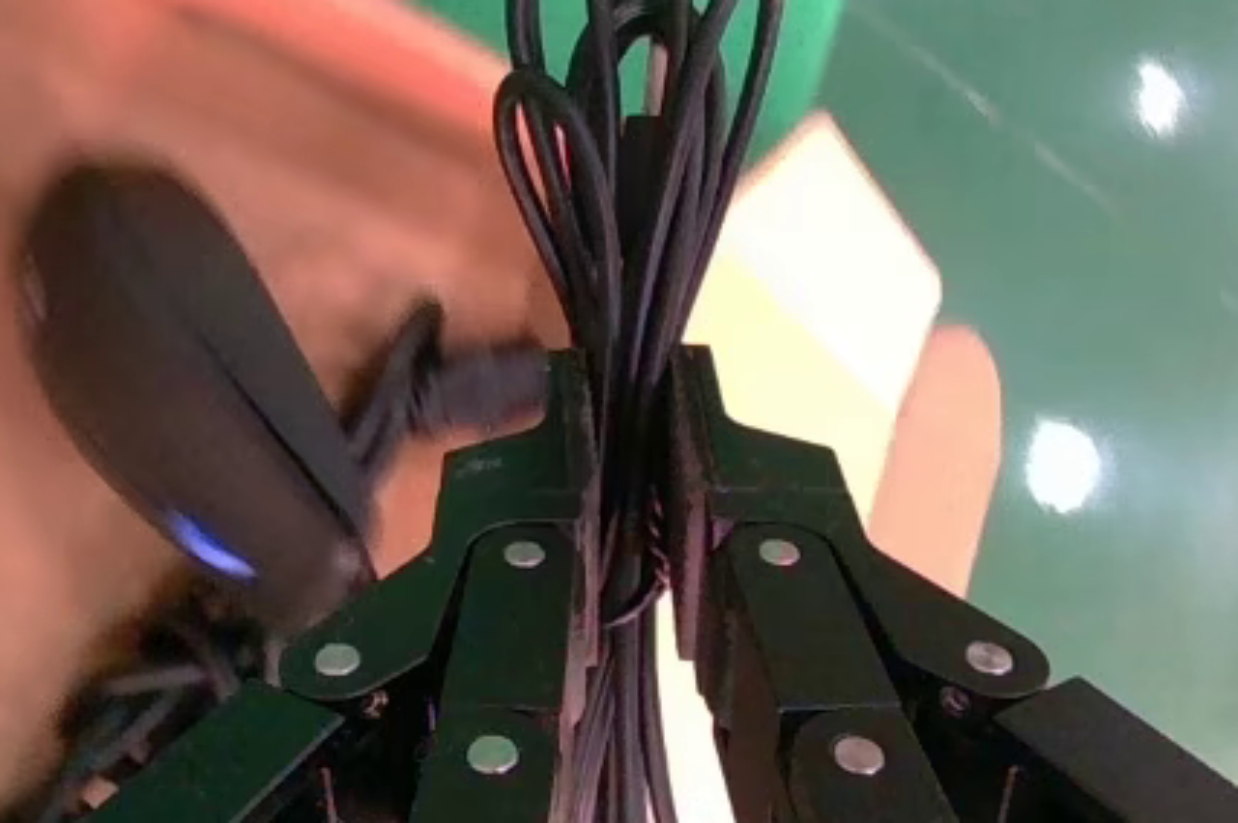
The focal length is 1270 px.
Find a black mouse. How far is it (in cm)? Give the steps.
Pixel: (172, 386)
Endpoints: (86, 456), (295, 337)
Span in pixels = sqrt((295 - 86)^2 + (456 - 337)^2) = 241 px
Physical span: about 4.8 cm
Distance = focal length * physical span / span in pixels = 1270 * 4.8 / 241 = 25.3 cm
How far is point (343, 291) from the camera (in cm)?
30.4
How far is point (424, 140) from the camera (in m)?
0.314
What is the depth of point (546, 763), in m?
0.086
